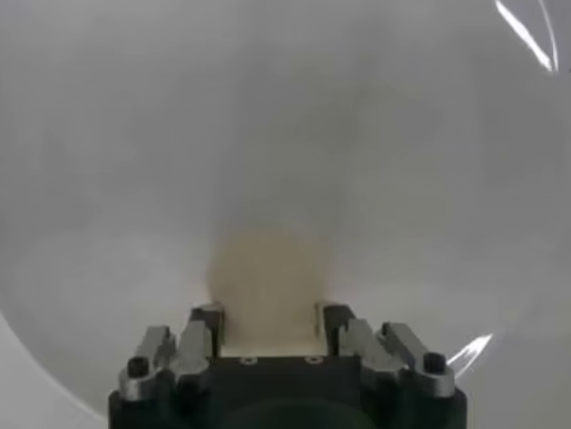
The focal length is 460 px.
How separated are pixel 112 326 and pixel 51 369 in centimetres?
3.8

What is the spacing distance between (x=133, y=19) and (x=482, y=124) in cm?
19.5

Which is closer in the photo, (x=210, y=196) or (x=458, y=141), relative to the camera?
(x=210, y=196)

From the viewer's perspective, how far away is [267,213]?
241 millimetres

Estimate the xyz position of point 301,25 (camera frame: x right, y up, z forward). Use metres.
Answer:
(0.008, 0.096, 0.231)

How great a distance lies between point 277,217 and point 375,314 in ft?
0.268

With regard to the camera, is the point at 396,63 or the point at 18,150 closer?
the point at 18,150

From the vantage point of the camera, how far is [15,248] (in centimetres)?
21.1

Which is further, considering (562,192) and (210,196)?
(562,192)

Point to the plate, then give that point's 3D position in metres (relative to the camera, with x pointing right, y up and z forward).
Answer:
(152, 129), at (-0.066, 0.042, 0.220)

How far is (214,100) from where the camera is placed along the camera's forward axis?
8.89 inches

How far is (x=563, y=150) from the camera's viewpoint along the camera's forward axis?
28.0cm

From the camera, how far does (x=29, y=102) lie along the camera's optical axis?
0.203 meters

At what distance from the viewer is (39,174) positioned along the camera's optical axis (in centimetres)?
20.9

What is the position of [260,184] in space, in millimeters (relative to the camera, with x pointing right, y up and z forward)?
(-13, 16, 238)

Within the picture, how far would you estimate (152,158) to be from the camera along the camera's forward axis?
8.73 inches

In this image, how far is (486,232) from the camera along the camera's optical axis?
27.4cm

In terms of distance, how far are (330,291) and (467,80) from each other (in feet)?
0.458
